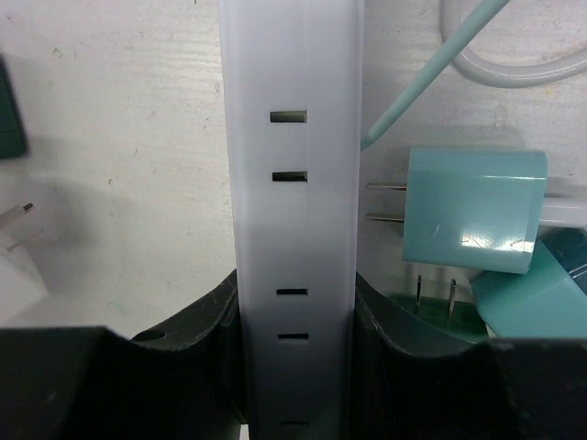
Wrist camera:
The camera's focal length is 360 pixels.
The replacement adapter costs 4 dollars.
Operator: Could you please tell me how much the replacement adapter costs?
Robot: The replacement adapter costs 4 dollars.
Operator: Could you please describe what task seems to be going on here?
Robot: A gripper seems to be handling a white power strip on a table with plugs and chargers around it.
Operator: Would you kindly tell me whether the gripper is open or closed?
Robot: Closed around an object
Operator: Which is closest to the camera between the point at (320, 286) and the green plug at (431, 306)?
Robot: the point at (320, 286)
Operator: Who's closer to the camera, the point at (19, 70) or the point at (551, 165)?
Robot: the point at (551, 165)
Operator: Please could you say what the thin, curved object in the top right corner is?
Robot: A white cable
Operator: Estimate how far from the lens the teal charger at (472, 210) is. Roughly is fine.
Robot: roughly 119 mm
